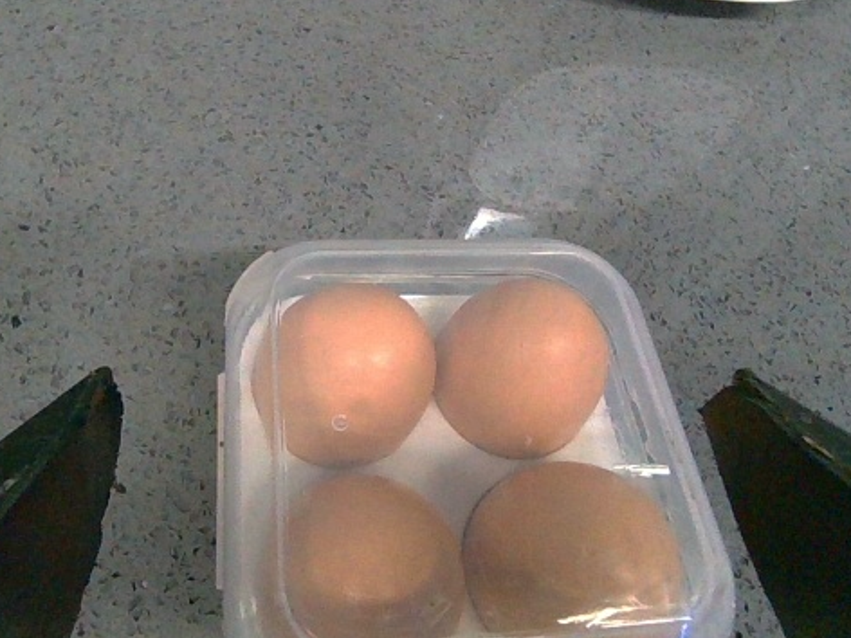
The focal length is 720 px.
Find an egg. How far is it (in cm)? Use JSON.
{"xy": [523, 350], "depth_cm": 16.3}
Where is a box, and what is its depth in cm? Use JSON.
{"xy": [631, 437], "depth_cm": 15.9}
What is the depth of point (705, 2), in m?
0.375
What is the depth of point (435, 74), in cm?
30.2
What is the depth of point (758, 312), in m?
0.258
